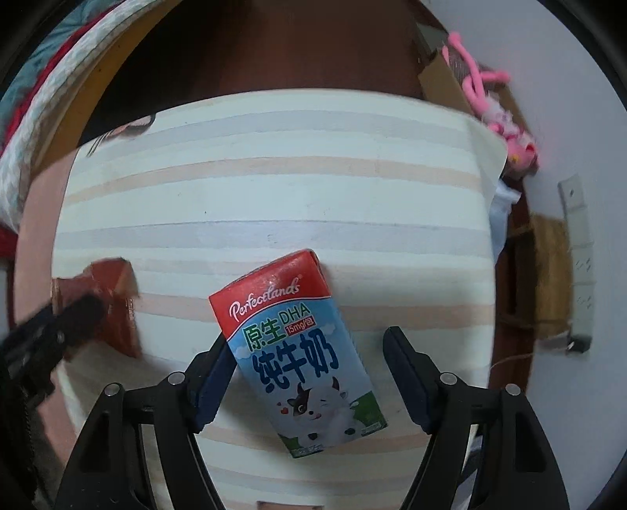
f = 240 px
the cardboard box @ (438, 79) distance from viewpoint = 18.1 in
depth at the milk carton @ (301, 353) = 3.8 in
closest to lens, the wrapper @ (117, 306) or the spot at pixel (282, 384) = the spot at pixel (282, 384)
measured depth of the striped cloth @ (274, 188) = 5.5 in
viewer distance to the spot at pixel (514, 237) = 16.8 in
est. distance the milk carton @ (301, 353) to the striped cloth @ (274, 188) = 3.8 in
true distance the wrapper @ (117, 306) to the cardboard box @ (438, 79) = 32.3 in
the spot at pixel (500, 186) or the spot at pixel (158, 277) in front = the spot at pixel (158, 277)
